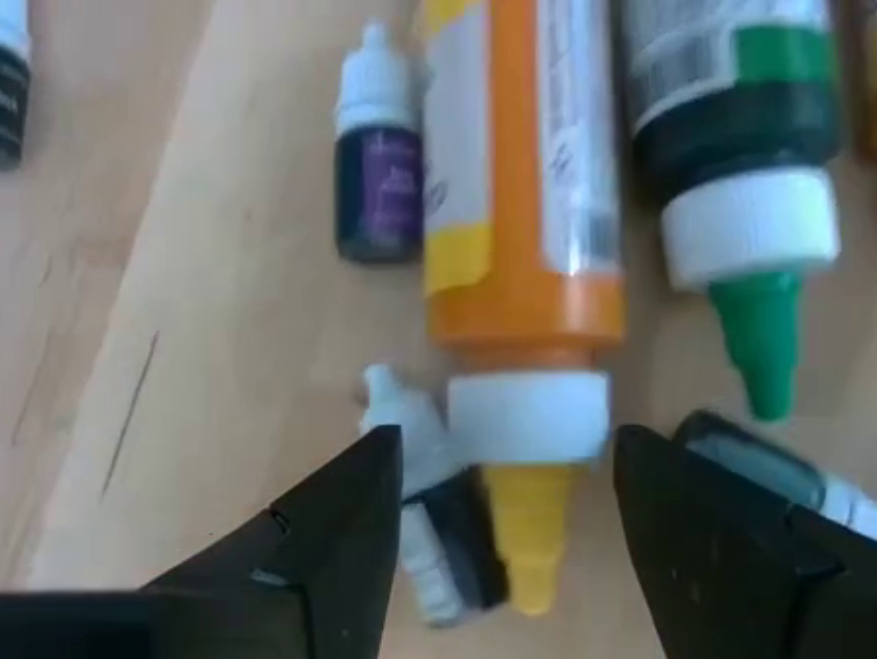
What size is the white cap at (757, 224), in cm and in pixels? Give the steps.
Actual span ~ 2.9 cm
Edges: (665, 240), (834, 211)
Apparent span = sqrt((834 - 665)**2 + (240 - 211)**2) = 171 px
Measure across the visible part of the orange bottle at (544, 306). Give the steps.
Actual span ~ 3.3 cm
Edges: (429, 308), (622, 306)
Apparent span = sqrt((622 - 429)**2 + (308 - 306)**2) = 193 px
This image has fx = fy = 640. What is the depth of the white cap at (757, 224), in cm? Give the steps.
Distance from the camera = focal length * actual span / apparent span = 640 * 2.9 / 171 = 10.9 cm
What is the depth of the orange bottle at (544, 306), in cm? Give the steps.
Distance from the camera = focal length * actual span / apparent span = 640 * 3.3 / 193 = 10.9 cm
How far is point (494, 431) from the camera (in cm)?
10.4
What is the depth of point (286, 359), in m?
0.137
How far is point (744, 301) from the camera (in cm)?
10.9
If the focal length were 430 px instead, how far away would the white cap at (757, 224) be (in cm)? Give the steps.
Distance from the camera = focal length * actual span / apparent span = 430 * 2.9 / 171 = 7.3 cm
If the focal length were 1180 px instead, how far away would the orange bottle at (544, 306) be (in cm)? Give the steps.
Distance from the camera = focal length * actual span / apparent span = 1180 * 3.3 / 193 = 20.2 cm
